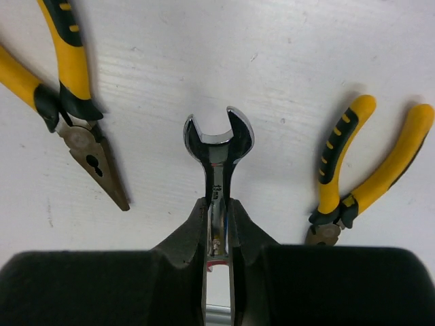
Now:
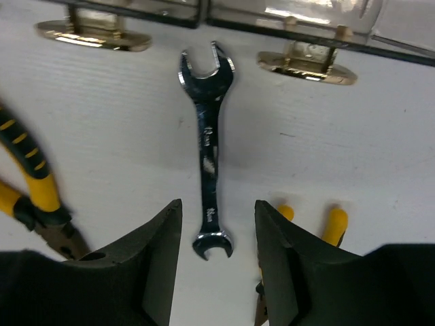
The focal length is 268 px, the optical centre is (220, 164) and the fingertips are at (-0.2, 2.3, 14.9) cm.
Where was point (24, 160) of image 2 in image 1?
[56, 13]
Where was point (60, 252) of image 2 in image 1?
[86, 164]
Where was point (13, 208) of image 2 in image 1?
[34, 94]
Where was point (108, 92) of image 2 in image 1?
out of view
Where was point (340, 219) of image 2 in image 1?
[424, 118]
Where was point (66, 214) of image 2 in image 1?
[97, 110]
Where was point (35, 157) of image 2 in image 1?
[71, 16]
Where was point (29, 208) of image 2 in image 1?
[53, 98]
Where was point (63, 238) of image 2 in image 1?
[91, 143]
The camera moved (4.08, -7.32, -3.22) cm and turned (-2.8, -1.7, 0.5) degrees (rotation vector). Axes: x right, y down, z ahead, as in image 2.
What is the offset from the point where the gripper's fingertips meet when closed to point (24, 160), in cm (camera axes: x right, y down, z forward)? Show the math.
Match in image 1: (56, 13)
Lens distortion: small
Corrected for the turn = (56, 13) rotated by (2.8, 1.7, -0.5) degrees = (61, 0)
Disparity in y = 0 − 160 = -160 px
Pixels from centre = 0 − 164 = -164 px
Depth = (focal length × move down − pixels from centre × move ahead) / disparity = (268 × (-7.32) − (-164) × (-3.22)) / (-160) = (-1961.76 − 528.08) / (-160) = -2489.84 / (-160) = 15.6 cm
Right of the camera ≈ -11.6 cm
Down from the camera ≈ -0.3 cm
From the fingertips = (right, down, depth) − fingertips = (-11.6, -0.3, 15.6) − (-0.2, 2.3, 14.9) = (-11.4, -2.6, 0.7) cm
Is that point where the fingertips would close? no
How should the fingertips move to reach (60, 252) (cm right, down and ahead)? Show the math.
Match in image 1: (86, 164)
Lens distortion: small
Corrected for the turn = (86, 164) rotated by (2.8, 1.7, -0.5) degrees = (96, 152)
Disparity in y = 152 − 252 = -100 px
Pixels from centre = 152 − 164 = -12 px
Depth = (focal length × move down − pixels from centre × move ahead) / disparity = (268 × (-7.32) − (-12) × (-3.22)) / (-100) = (-1961.76 − 38.64) / (-100) = -2000.4 / (-100) = 20.0 cm
Right of the camera ≈ -12.1 cm
Down from the camera ≈ 6.7 cm
From the fingertips = (right, down, depth) − fingertips = (-12.1, 6.7, 20.0) − (-0.2, 2.3, 14.9) = (-11.9, 4.4, 5.1) cm
Is that point where the fingertips would close? no
